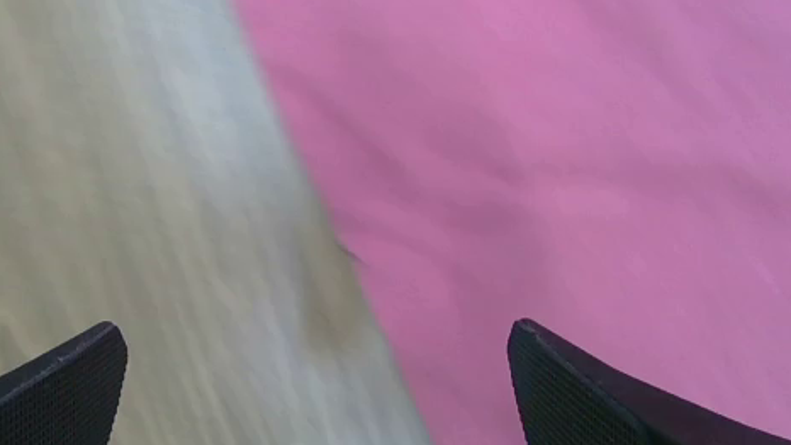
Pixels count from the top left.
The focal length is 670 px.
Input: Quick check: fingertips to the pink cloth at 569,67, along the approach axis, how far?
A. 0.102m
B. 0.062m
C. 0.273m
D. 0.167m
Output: A
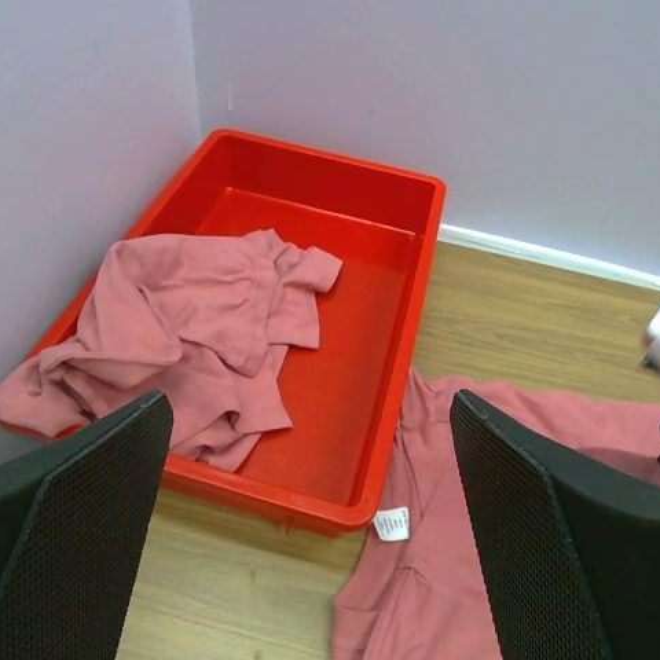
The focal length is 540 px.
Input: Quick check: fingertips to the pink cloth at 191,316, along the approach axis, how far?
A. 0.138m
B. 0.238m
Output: B
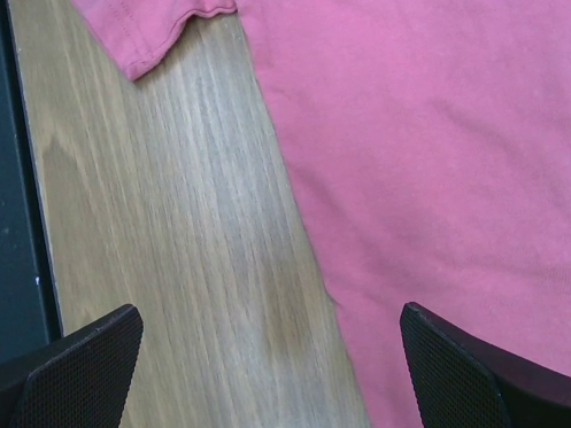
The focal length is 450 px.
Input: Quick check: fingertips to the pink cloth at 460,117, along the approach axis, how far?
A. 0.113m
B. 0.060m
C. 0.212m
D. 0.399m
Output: A
